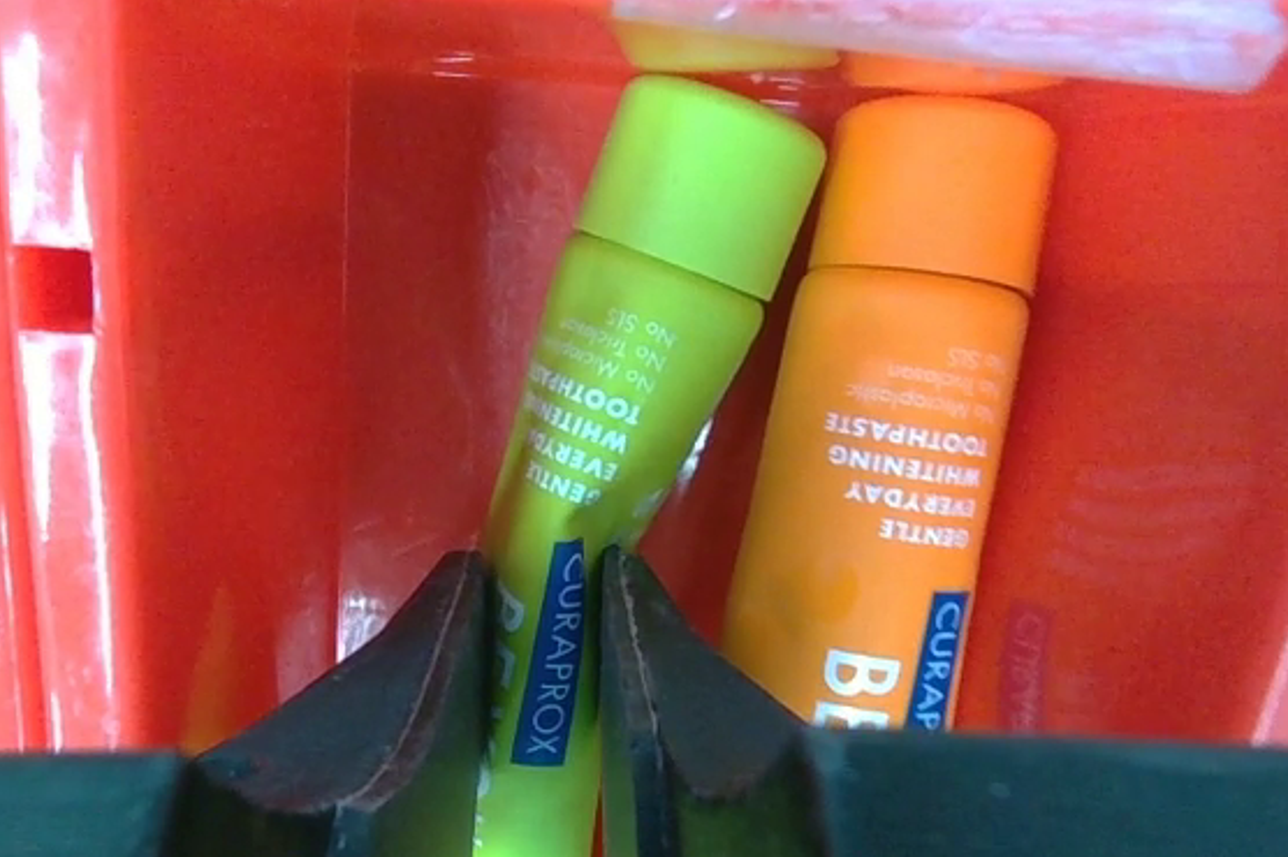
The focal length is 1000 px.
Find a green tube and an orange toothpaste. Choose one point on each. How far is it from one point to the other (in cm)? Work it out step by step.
Green tube: pixel (707, 172), depth ≈ 11.9 cm
Orange toothpaste: pixel (904, 339), depth ≈ 11.6 cm
Offset across the image ≈ 3.0 cm
Depth offset = 11.9 - 11.6 = 0.3 cm
Straight-line distance = sqrt(offset across the image^2 + depth offset^2) = sqrt(3.0^2 + 0.3^2) = 3.0 cm
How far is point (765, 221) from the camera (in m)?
0.122
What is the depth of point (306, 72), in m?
0.124
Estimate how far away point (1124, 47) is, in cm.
7.8
